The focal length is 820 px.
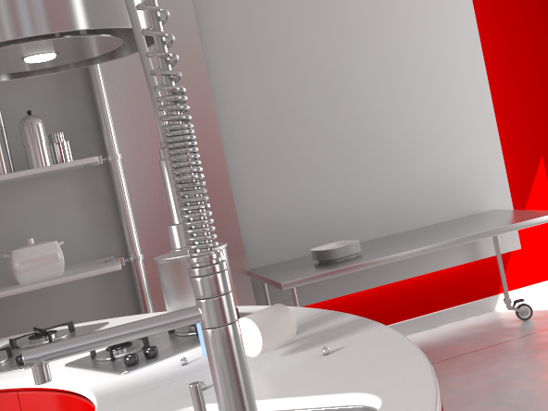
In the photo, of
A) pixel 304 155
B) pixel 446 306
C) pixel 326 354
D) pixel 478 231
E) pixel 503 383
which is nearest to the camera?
pixel 326 354

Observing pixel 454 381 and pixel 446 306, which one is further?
pixel 446 306

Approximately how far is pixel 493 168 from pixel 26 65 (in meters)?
3.36

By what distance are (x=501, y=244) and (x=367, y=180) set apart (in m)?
0.95

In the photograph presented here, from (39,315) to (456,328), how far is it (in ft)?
8.06

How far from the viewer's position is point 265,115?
458cm

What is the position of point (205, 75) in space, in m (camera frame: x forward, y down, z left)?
(4.43, -0.70, 0.37)

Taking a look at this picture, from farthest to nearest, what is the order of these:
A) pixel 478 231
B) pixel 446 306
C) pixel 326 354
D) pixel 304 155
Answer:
pixel 446 306
pixel 304 155
pixel 478 231
pixel 326 354

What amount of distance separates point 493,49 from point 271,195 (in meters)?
1.85

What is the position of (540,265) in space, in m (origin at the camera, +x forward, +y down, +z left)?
(5.37, 0.39, -1.75)

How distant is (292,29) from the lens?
182 inches

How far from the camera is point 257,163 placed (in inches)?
180

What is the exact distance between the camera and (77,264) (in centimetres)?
434

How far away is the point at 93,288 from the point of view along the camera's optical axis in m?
4.36

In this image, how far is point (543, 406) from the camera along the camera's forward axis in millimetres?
3465

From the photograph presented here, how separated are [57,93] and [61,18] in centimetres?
252

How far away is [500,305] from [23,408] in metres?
3.89

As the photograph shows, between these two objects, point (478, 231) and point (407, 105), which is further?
point (407, 105)

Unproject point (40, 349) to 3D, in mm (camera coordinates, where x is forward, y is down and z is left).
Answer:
(846, 146, 237)

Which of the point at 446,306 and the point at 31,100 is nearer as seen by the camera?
the point at 31,100

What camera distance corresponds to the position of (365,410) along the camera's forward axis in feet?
4.30

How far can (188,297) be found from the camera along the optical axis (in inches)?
79.1

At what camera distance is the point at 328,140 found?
15.3 ft
